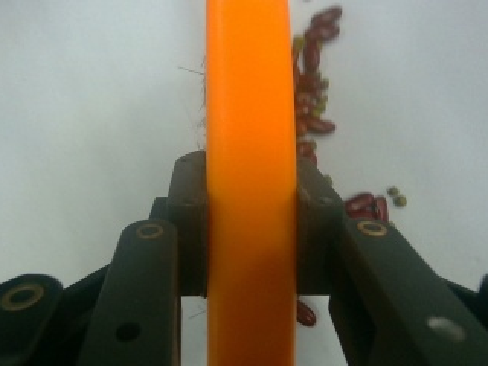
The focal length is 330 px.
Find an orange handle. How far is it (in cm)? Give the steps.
Pixel: (250, 125)
Endpoints: (208, 183), (295, 182)
Span in pixels = √((295 - 208)² + (183 - 182)²) = 87 px
Physical span ≈ 2.1 cm
Depth = focal length · physical span / span in pixels = 330 · 2.1 / 87 = 8.0 cm
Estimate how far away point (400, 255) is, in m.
0.063
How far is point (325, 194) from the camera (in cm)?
7.9
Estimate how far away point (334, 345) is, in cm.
14.8
